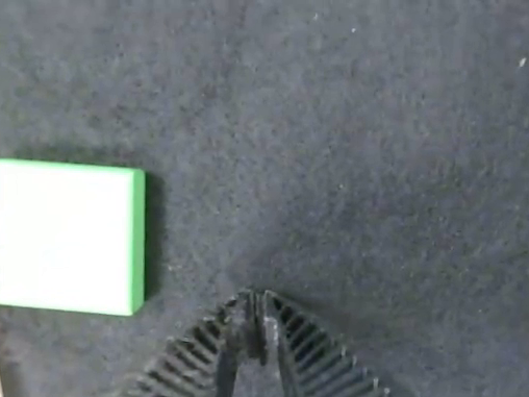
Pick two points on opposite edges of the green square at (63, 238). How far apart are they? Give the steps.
Physical span ≈ 3.6 cm
Endpoints: (62, 309), (65, 163)
Apparent span = √((65 − 62)² + (309 − 163)²) = 146 px
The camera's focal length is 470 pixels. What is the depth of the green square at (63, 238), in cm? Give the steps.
Depth = focal length × physical span / apparent span = 470 × 3.6 / 146 = 11.6 cm
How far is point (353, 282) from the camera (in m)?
0.12
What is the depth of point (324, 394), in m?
0.09
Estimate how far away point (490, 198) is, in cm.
11.6
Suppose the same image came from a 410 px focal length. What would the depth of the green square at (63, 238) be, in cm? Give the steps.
Depth = focal length × physical span / apparent span = 410 × 3.6 / 146 = 10.1 cm
